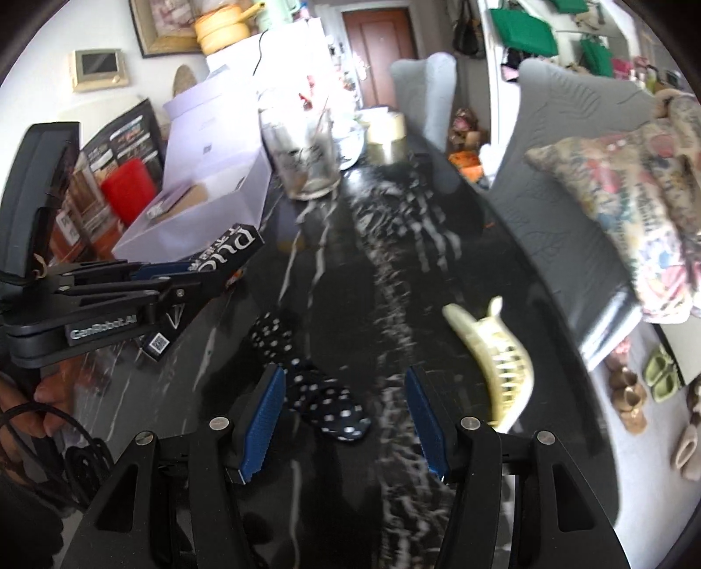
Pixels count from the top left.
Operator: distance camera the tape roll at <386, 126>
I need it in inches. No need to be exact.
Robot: 17 inches
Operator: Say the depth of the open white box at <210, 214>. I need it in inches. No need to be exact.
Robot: 11 inches
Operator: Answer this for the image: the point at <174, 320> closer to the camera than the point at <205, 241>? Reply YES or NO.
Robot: YES
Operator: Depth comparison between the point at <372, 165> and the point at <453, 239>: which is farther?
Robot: the point at <372, 165>
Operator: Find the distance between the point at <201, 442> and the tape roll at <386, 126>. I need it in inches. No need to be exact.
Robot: 21 inches
